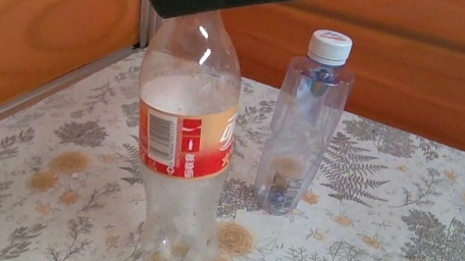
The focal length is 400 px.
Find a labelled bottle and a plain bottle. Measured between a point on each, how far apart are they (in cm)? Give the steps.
Labelled bottle: at (188, 121), depth ≈ 23.7 cm
Plain bottle: at (302, 126), depth ≈ 34.6 cm
Offset in the image plane ≈ 9.7 cm
Depth offset = 34.6 - 23.7 = 10.9 cm
Total distance = √(offset in the image plane² + depth offset²) = √(9.7² + 10.9²) = 14.6 cm
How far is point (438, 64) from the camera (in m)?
0.581
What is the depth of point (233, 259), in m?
0.357
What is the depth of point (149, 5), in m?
0.734
